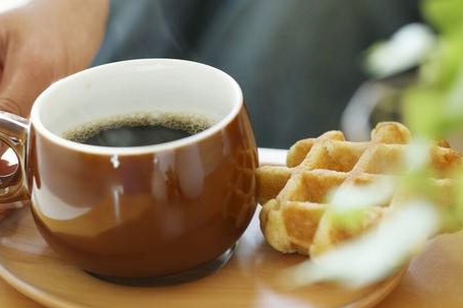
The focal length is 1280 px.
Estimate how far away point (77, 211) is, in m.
0.501
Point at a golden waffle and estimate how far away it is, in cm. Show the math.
Position in the image: (334, 171)
Edges: (261, 213), (450, 148)
Apparent size = √((450 - 261)² + (213 - 148)²) = 200 px
Physical size ≈ 8.6 cm
Distance = focal length × physical size / apparent size = 1280 × 8.6 / 200 = 55.0 cm
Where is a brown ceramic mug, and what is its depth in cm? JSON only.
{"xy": [127, 181], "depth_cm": 49.1}
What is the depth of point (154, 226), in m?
0.497
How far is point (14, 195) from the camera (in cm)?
55.8
